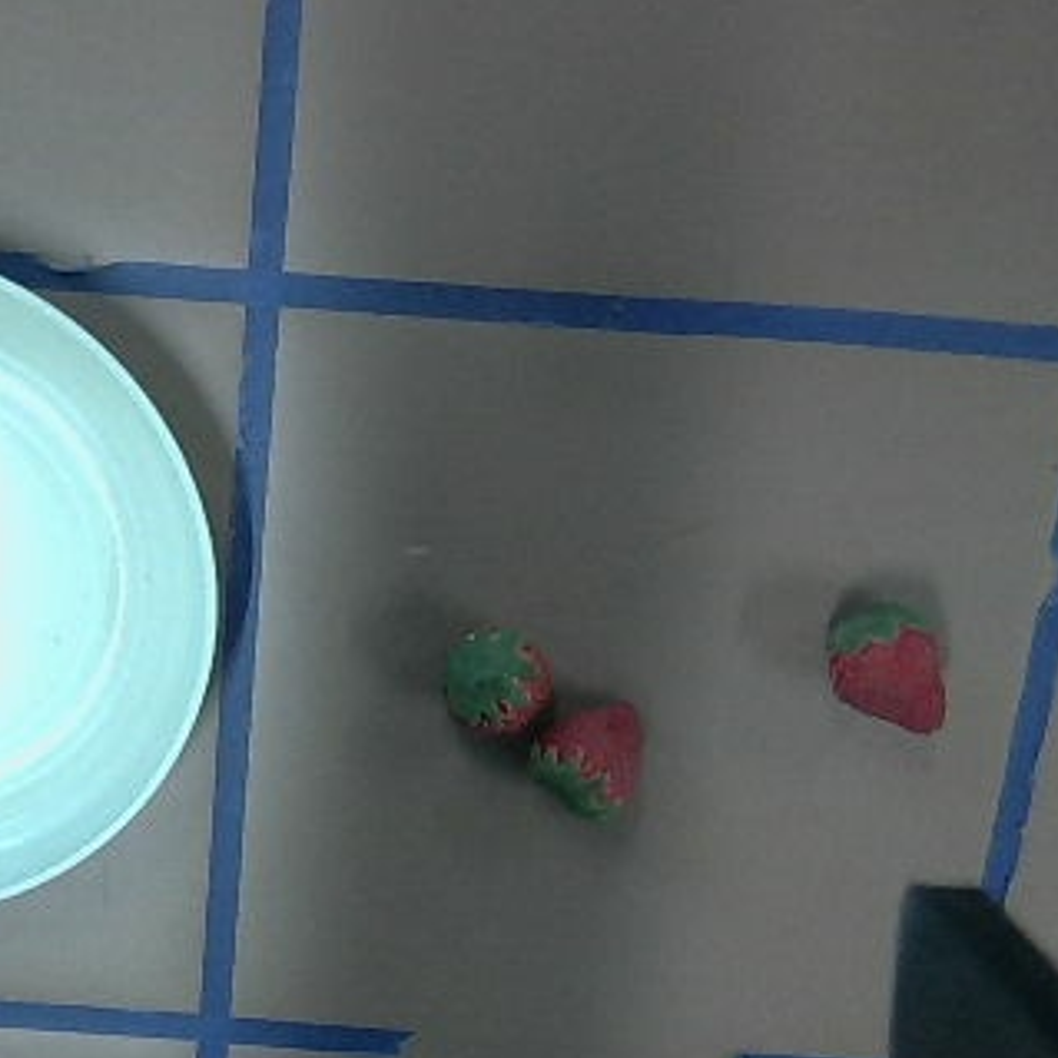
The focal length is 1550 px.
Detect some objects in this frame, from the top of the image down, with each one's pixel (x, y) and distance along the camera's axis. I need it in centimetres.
- red strawberry: [883, 658]; 43.0 cm
- red strawberry: [495, 681]; 43.3 cm
- red strawberry: [592, 761]; 43.7 cm

